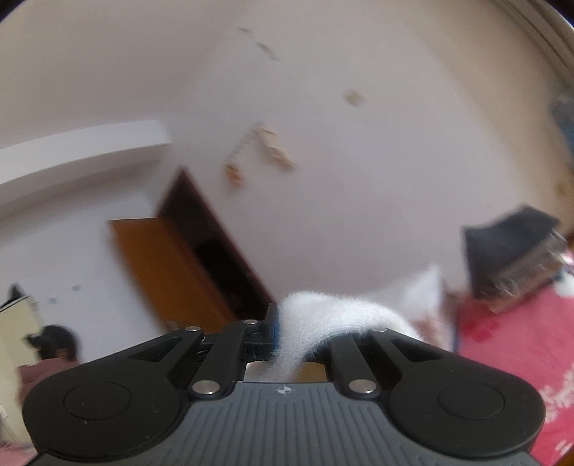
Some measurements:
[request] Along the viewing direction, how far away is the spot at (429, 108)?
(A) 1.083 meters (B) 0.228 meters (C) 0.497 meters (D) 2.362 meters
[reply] (A)
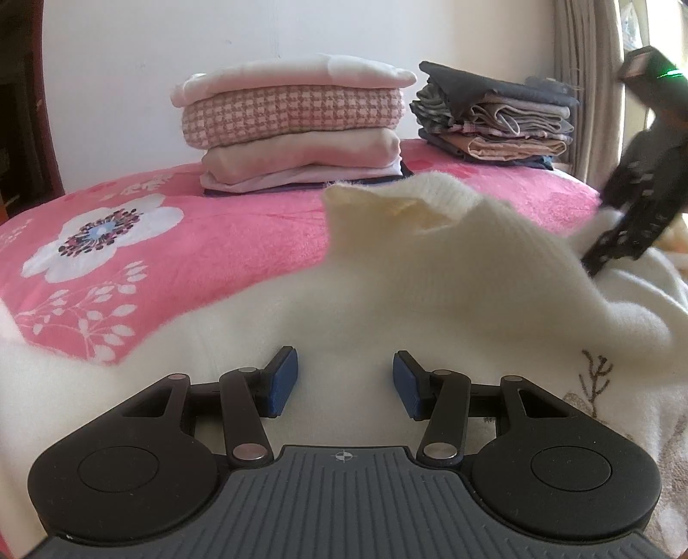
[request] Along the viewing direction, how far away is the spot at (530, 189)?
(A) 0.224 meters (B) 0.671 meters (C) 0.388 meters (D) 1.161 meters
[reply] (C)
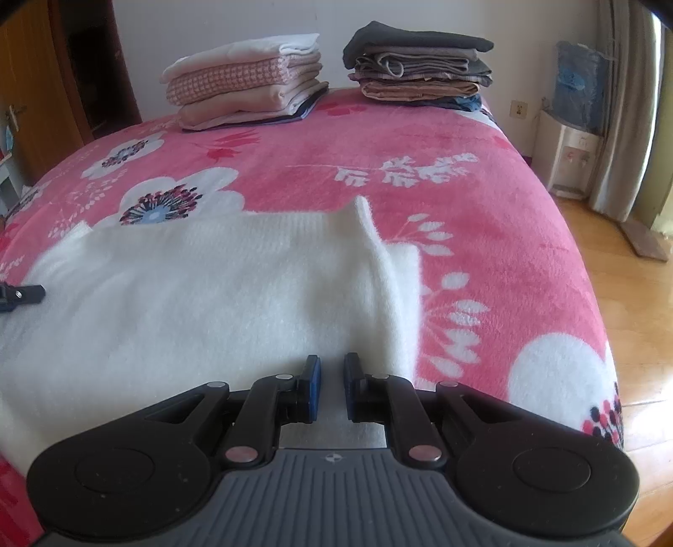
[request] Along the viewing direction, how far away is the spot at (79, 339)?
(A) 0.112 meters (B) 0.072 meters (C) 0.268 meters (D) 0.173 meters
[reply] (D)
